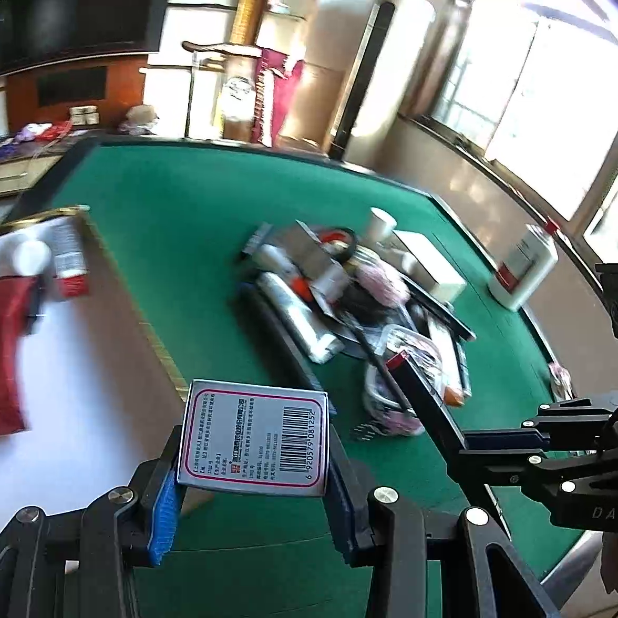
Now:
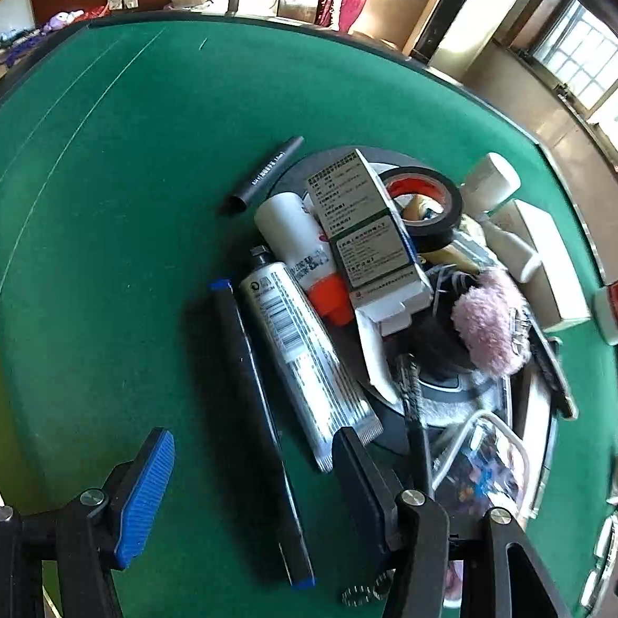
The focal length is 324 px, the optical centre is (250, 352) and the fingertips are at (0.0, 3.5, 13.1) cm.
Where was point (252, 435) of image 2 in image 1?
[277, 348]
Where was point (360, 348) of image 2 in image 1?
[319, 306]
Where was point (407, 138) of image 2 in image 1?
[330, 213]
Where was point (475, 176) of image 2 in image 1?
[368, 225]
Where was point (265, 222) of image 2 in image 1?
[260, 258]
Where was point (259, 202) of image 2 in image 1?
[254, 251]
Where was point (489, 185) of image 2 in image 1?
[376, 227]
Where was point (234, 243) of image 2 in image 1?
[246, 273]
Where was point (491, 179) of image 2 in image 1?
[376, 223]
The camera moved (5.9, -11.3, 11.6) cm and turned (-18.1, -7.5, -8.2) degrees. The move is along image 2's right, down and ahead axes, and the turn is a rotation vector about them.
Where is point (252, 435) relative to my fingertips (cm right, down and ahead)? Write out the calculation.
In image 1: (277, 348)
Lens distortion: small
With the camera's turn undone = (277, 348) rotated by (18.1, 7.5, 8.2) degrees = (331, 248)
Shift in y = 248 − 435 = -187 px
Pixels from centre = 248 − 352 = -104 px
Depth = (focal length × move down − pixels from centre × move ahead) / shift = (324 × (-11.3) − (-104) × 11.6) / (-187) = (-3661.2 − (-1206.4)) / (-187) = -2454.8 / (-187) = 13.1 cm
Right of the camera = (x − centre x) × depth / focal length = (252 − 250) × 13.1 / 324 = 0.1 cm
Down from the camera = (y − centre y) × depth / focal length = (435 − 352) × 13.1 / 324 = 3.4 cm
Offset = (right, down, depth) − fingertips = (0.1, 3.4, 13.1) − (0.0, 3.5, 13.1) = (0.1, -0.1, 0.0) cm
Between the fingers? yes
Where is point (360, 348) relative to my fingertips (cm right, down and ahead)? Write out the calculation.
In image 1: (319, 306)
Lens distortion: small
With the camera's turn undone = (319, 306) rotated by (18.1, 7.5, 8.2) degrees = (389, 204)
Shift in y = 204 − 348 = -144 px
Pixels from centre = 204 − 352 = -148 px
Depth = (focal length × move down − pixels from centre × move ahead) / shift = (324 × (-11.3) − (-148) × 11.6) / (-144) = (-3661.2 − (-1716.8)) / (-144) = -1944.4 / (-144) = 13.5 cm
Right of the camera ≈ 4.8 cm
Down from the camera ≈ -0.2 cm
Offset = (right, down, depth) − fingertips = (4.8, -0.2, 13.5) − (0.0, 3.5, 13.1) = (4.8, -3.7, 0.4) cm
Between the fingers? no
